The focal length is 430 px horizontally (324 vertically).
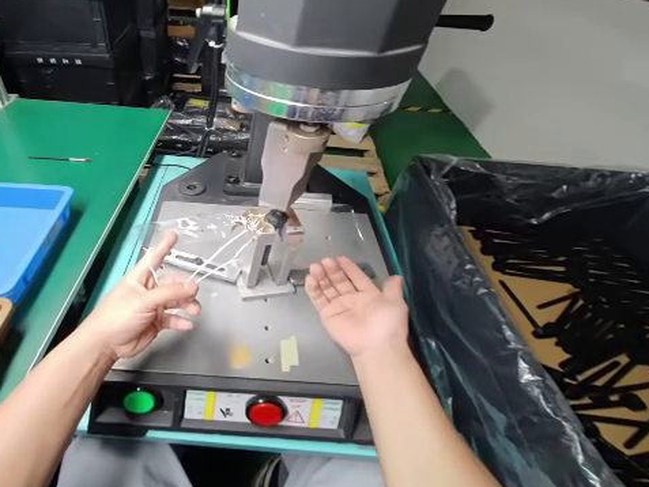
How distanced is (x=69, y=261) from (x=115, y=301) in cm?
25.2

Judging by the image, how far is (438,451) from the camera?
1.475 feet

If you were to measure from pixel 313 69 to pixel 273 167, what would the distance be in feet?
0.526

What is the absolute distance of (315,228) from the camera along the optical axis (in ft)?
2.419

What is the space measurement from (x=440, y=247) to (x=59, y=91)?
1.438 m

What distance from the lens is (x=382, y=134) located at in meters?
2.935

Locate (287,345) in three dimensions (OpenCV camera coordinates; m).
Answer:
(-0.050, 0.161, 0.565)

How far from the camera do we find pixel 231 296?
59.1cm

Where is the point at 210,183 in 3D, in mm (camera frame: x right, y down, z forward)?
(-212, -146, 765)

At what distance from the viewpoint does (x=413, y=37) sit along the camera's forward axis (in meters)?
0.262

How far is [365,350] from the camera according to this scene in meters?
0.506

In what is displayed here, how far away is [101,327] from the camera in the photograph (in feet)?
1.243

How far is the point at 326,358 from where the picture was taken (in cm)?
56.5

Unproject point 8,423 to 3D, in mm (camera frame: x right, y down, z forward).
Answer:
(-246, 187, 328)

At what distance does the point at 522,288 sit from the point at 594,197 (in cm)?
26.7

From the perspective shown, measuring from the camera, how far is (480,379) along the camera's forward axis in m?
0.583
